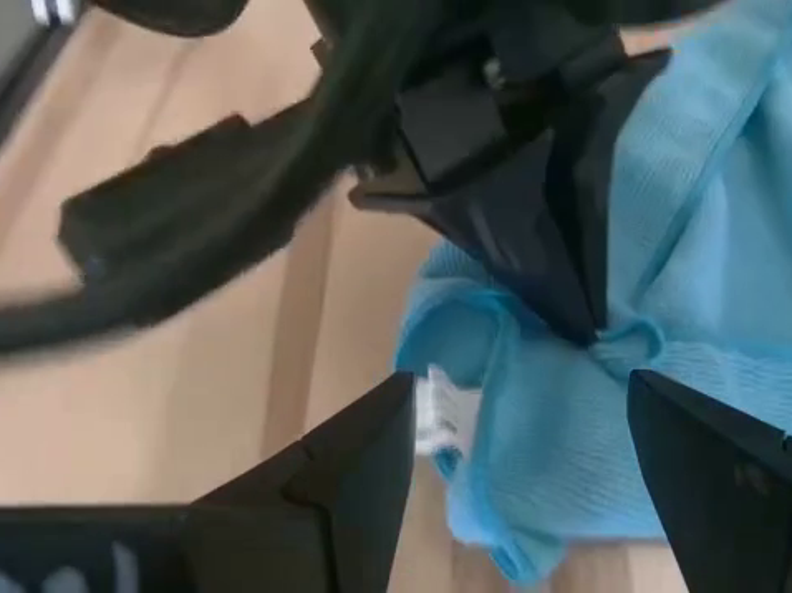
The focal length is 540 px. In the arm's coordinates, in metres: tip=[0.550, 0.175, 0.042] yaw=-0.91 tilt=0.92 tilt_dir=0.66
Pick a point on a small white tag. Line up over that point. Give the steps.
Small white tag: pixel (448, 404)
Where the gripper would land: (507, 448)
Offset right in the image ~ -0.016 m
Offset up in the image ~ 0.010 m
Image right, in the arm's axes = (cos(yaw), sin(yaw)) = (cos(-0.91), sin(-0.91)) = (0.614, -0.790)
Image up, in the arm's axes = (-sin(yaw), cos(yaw)) = (0.790, 0.614)
Move = offset right * image right + offset up * image up = -0.016 * (0.614, -0.790) + 0.010 * (0.790, 0.614) = (-0.002, 0.019) m
Goal = tip + move = (0.550, 0.175) + (-0.002, 0.019) = (0.548, 0.194) m
Length of the move = sqrt((-0.002)**2 + 0.019**2) = 0.019 m
Lined up to begin with (within 0.02 m)? 0.019 < 0.02, so yes
